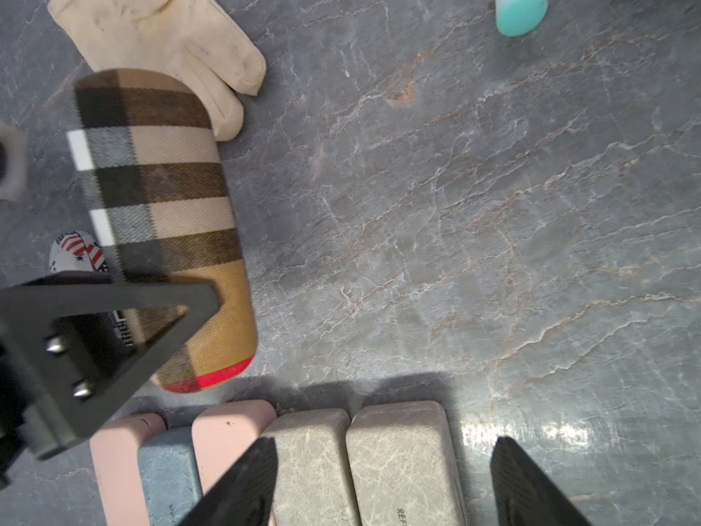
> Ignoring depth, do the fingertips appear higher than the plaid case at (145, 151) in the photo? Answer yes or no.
no
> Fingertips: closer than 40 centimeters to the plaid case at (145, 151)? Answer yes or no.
yes
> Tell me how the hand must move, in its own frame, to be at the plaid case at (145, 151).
left: 10.9 centimeters, up: 7.0 centimeters, forward: 9.2 centimeters
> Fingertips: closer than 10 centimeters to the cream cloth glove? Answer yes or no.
no
